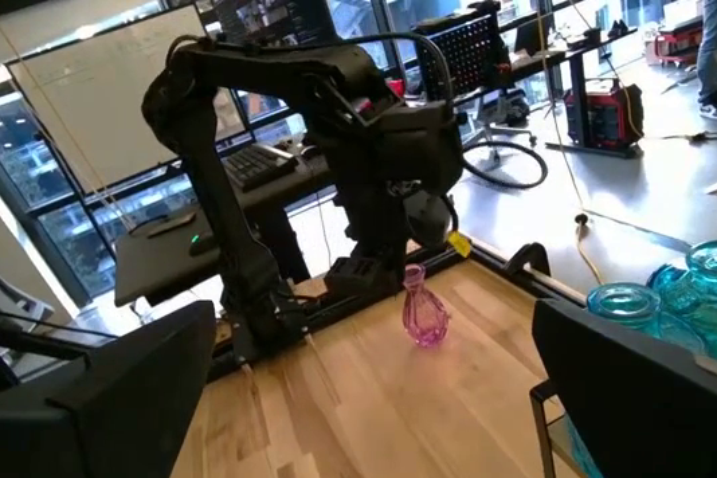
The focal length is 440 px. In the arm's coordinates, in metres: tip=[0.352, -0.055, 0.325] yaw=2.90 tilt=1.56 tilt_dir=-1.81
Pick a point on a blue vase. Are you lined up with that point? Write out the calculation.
Blue vase: pixel (710, 297)
Going straight down, the gripper lands: below the image
Gap right in the image: about 0.149 m
Gap up in the image: about 0.093 m
Image right, in the arm's axes = (cos(yaw), sin(yaw)) = (cos(2.90), sin(2.90)) = (-0.971, 0.239)
Image up, in the arm's axes = (-sin(yaw), cos(yaw)) = (-0.239, -0.971)
Move = gap right * image right + gap up * image up = 0.149 * (-0.971, 0.239) + 0.093 * (-0.239, -0.971) = (-0.167, -0.055) m
Target = tip + move = (0.352, -0.055) + (-0.167, -0.055) = (0.185, -0.110) m
Length of the move = sqrt((-0.167)^2 + (-0.055)^2) = 0.176 m
Lined up (within 0.02 m)? 0.176 >= 0.02, so no
